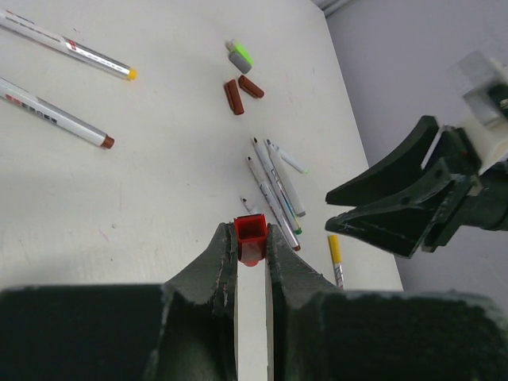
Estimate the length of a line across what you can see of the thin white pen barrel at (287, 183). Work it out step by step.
Actual size ≈ 10.2 cm
Edges: (270, 146), (302, 216)
Apparent size = √((302 - 270)² + (216 - 146)²) = 77 px
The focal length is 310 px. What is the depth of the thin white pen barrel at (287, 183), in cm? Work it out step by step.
Depth = focal length × actual size / apparent size = 310 × 10.2 / 77 = 41.1 cm
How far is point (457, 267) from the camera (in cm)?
65.3
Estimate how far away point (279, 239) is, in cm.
12.0
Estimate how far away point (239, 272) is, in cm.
31.0
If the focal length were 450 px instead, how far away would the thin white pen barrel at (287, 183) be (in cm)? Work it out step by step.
Depth = focal length × actual size / apparent size = 450 × 10.2 / 77 = 59.6 cm
